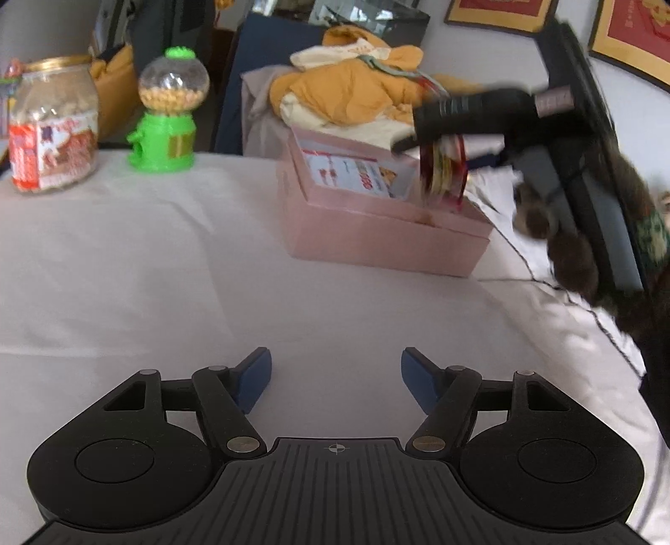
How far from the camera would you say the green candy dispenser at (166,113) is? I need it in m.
Approximately 0.287 m.
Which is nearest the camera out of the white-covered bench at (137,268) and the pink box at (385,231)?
The white-covered bench.
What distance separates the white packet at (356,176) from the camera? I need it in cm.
Approximately 29.1 cm.
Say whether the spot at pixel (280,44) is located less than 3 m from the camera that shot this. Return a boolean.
True
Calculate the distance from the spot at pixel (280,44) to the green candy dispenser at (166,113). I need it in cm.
Approximately 127.2 cm.
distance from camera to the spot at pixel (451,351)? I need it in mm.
Approximately 224 mm.
